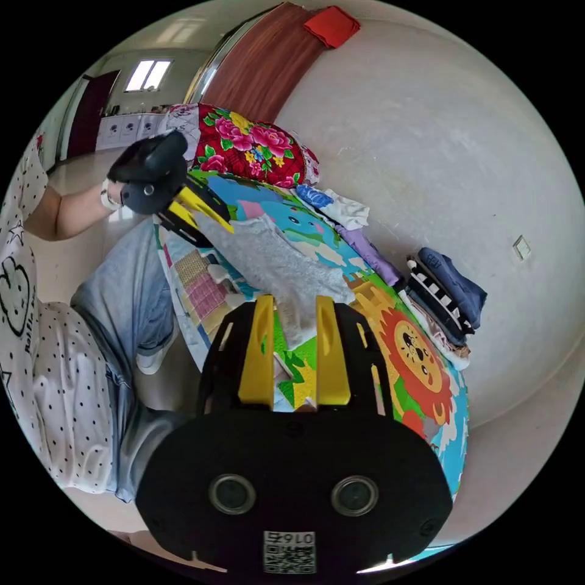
Question: Tell me the distance between the point at (359, 211) and the point at (176, 373). Give it in cm.
Answer: 127.4

Question: Check whether the distance from the camera to the point at (176, 373) is below 30 cm. True or false?
Answer: False

Question: Estimate how far from the lens the point at (359, 211) is. Give it in cm.
Answer: 89.2

Question: Which has the lower depth value, the point at (413, 185) or the point at (157, 325)?
Answer: point at (157, 325)

Question: Which has the larger distance to the camera, the point at (367, 252) or the point at (349, 202)?
Answer: point at (349, 202)

Question: What's the straight distance from the point at (157, 325) over to the point at (413, 185)? Give it in cm.
Answer: 150.5

